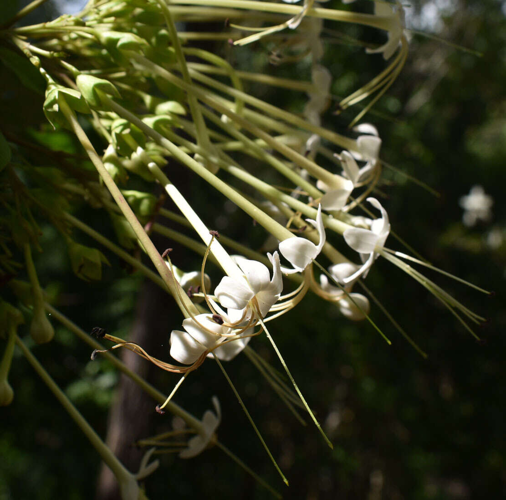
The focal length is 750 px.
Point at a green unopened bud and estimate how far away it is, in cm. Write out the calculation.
Position in the image: (122, 40)
Edge pixels: (99, 37), (147, 44)
Apparent size = sqrt((147 - 99)**2 + (44 - 37)**2) = 49 px
Physical size ~ 1.9 cm
Depth = focal length * physical size / apparent size = 750 * 1.9 / 49 = 29.1 cm
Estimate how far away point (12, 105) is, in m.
0.356
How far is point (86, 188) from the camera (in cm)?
31.7
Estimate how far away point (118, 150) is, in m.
0.289
